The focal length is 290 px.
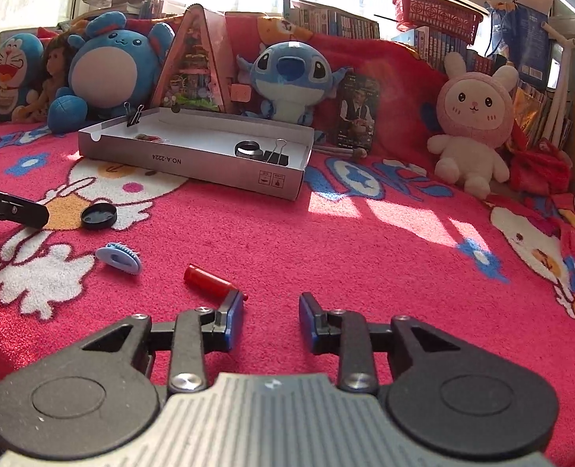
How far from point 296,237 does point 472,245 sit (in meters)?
0.22

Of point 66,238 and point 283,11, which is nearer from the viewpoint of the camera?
point 66,238

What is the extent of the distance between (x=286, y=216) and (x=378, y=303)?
4.90 inches

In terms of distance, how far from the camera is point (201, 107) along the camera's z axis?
1.638 ft

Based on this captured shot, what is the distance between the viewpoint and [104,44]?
0.40 meters

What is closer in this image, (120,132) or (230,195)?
(230,195)

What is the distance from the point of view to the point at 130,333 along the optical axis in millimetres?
74

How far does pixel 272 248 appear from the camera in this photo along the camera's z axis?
23.3 cm

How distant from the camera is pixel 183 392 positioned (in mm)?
53

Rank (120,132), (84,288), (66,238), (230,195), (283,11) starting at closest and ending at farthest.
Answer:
(84,288) < (66,238) < (230,195) < (120,132) < (283,11)

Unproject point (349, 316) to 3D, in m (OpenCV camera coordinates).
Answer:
(0.021, 0.028, 0.096)

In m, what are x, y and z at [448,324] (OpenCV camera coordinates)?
(0.118, 0.067, 0.185)

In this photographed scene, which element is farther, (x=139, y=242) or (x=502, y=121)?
(x=502, y=121)

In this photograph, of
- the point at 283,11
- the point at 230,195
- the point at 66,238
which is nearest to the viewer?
the point at 66,238

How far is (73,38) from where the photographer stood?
15.09 inches

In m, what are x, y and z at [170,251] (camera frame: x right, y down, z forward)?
(-0.087, 0.014, 0.207)

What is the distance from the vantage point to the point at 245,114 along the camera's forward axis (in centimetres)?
49.0

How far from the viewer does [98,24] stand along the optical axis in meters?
0.38

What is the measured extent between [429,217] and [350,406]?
33.4cm

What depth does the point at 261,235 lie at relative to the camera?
0.805ft

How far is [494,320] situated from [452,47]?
0.61m

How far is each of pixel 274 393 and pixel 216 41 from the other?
0.56m

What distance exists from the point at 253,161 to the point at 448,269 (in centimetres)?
21.9
